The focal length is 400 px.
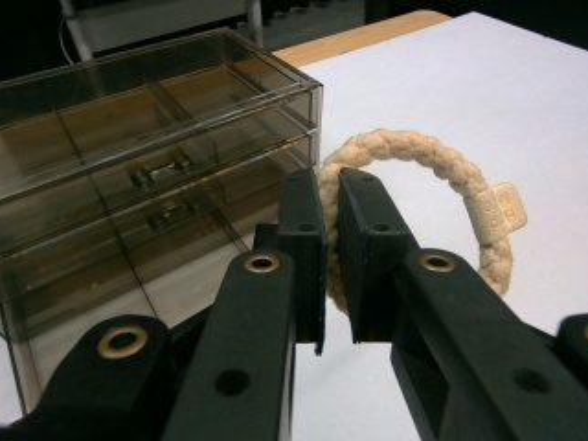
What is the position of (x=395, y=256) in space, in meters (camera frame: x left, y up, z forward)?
(-0.021, -0.007, 0.082)

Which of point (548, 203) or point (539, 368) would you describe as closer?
point (539, 368)

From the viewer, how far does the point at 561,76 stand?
0.496 m

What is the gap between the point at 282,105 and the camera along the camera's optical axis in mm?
258

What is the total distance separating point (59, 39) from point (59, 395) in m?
1.757

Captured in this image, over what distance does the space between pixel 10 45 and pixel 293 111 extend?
1.553 meters

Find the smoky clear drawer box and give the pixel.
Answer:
(96, 184)

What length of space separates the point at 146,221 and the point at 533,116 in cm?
41.7

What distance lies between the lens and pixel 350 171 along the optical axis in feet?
0.343

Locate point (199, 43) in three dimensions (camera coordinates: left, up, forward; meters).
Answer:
(0.078, 0.146, 0.328)

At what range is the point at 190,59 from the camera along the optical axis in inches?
12.97

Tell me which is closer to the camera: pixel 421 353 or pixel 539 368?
pixel 539 368

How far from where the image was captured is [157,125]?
33.3cm

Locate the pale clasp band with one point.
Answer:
(500, 215)

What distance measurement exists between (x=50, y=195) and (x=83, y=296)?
0.082 m

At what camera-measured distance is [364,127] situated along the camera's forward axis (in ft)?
1.375

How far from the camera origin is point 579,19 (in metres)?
0.836

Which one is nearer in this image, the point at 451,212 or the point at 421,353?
the point at 421,353

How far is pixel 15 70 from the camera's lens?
1.425 m
